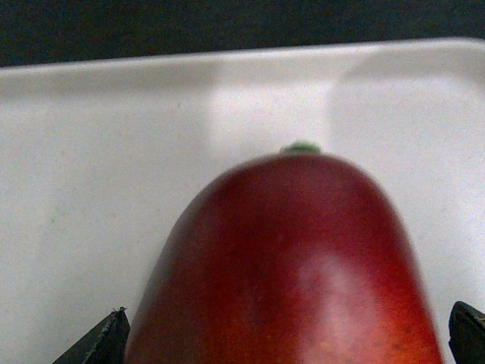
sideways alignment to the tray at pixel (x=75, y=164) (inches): left by 2.7
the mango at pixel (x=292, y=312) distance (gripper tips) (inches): 1.3
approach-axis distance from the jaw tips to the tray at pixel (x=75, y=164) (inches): 2.0
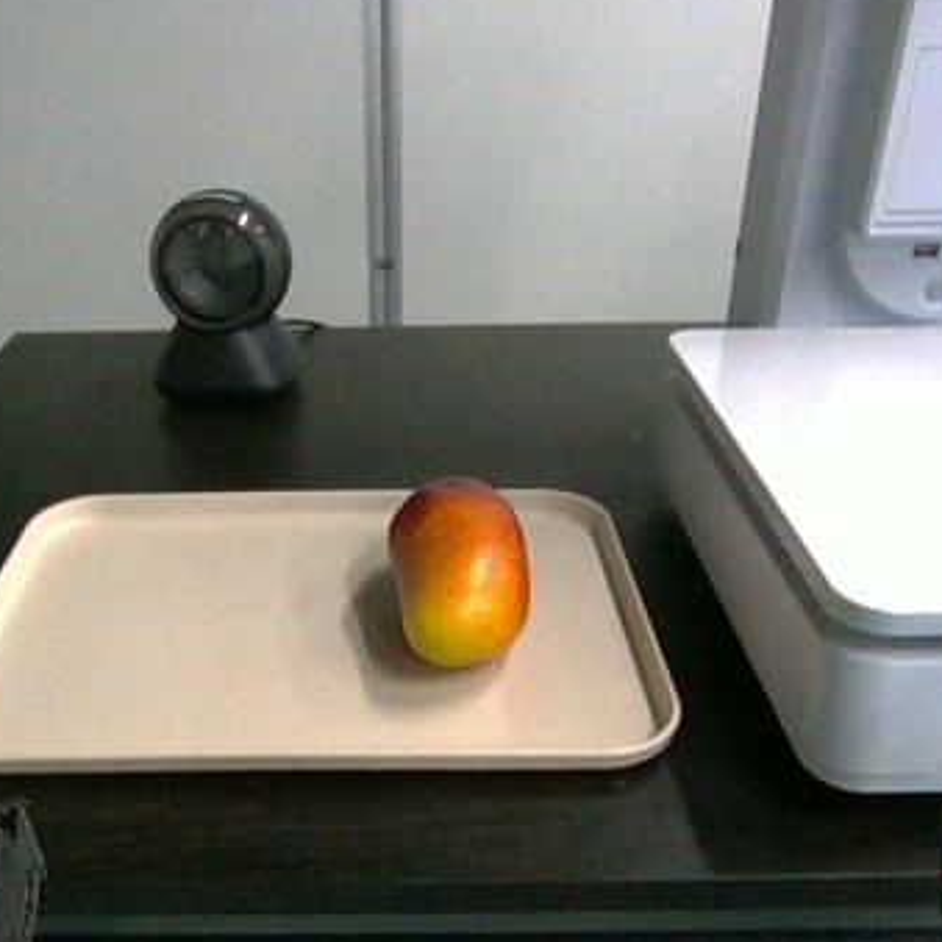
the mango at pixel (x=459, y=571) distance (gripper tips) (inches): 14.3
